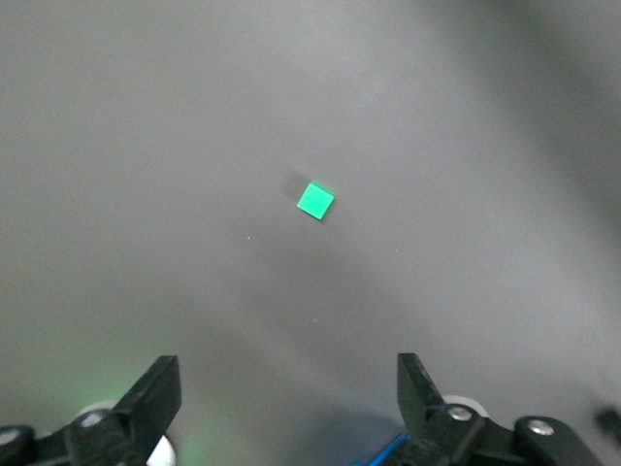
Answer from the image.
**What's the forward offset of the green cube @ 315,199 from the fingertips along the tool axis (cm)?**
about 33.4 centimetres

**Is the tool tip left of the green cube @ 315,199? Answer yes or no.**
yes

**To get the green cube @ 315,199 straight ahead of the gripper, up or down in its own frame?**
up

